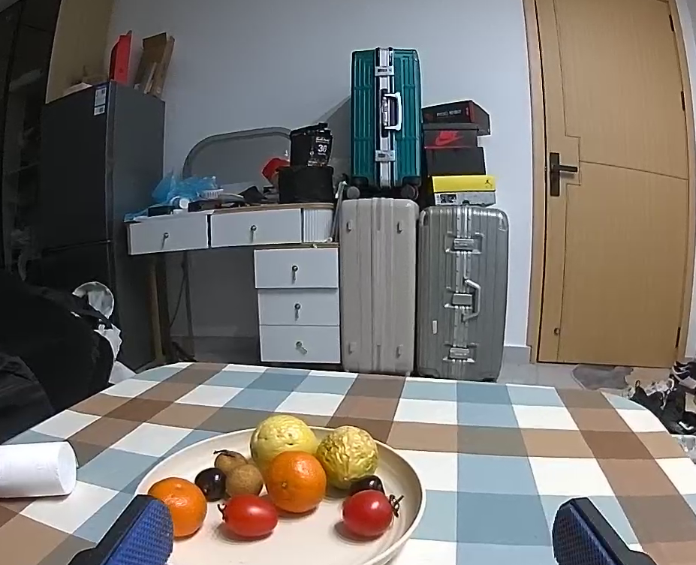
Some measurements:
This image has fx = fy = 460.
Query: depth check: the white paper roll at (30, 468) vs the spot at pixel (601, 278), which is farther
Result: spot at pixel (601, 278)
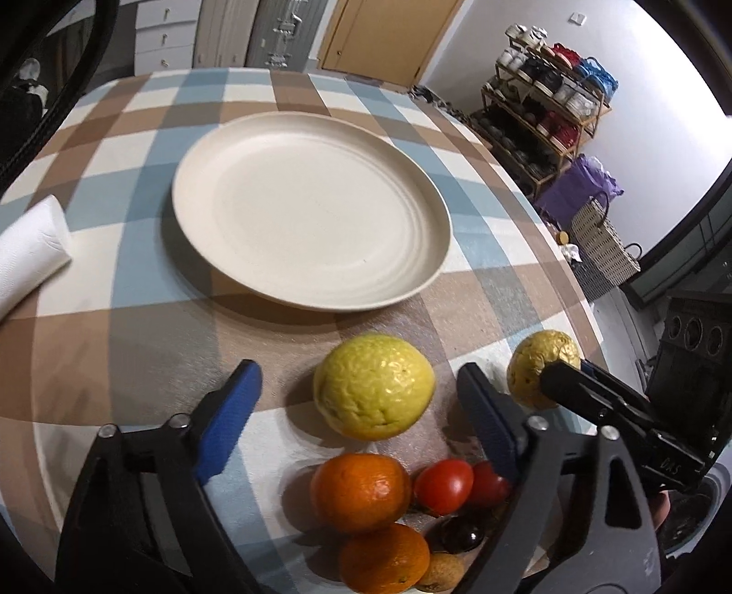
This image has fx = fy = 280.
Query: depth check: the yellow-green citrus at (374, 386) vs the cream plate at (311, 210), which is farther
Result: cream plate
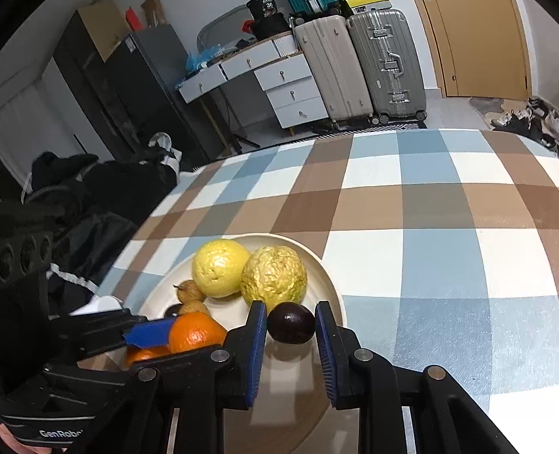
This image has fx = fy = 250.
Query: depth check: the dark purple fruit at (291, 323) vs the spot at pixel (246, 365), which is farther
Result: dark purple fruit at (291, 323)
